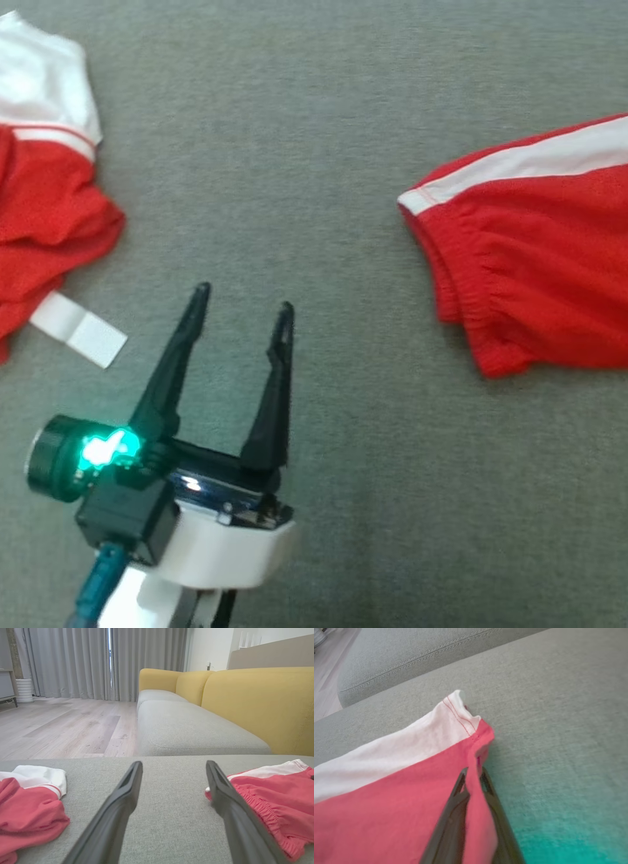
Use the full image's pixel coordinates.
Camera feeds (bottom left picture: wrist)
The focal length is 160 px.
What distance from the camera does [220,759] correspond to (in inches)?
15.68

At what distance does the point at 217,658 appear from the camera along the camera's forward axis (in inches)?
74.61

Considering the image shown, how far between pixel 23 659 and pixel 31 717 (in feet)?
5.77

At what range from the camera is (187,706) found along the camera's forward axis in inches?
50.06

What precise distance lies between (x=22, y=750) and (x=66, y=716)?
98.9 centimetres

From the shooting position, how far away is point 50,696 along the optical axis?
3.39 metres

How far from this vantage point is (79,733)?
1603 mm

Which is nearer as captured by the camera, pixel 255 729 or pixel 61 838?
pixel 61 838

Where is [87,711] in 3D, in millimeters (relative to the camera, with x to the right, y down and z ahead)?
(-1016, -504, 2468)

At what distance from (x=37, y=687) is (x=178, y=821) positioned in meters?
4.05

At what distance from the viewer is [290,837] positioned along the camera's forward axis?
0.16m

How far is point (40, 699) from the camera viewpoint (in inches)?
123.01

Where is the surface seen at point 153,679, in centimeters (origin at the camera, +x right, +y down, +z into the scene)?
(-6.0, -106.6, 264.9)

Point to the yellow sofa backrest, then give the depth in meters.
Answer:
[274, 704], 0.697 meters

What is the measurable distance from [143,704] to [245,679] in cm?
79.3

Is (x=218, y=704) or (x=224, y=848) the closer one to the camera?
(x=224, y=848)

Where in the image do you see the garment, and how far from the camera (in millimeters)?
[307,798], 214 millimeters

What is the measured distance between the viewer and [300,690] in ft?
1.91

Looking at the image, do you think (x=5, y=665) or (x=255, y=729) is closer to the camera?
(x=255, y=729)
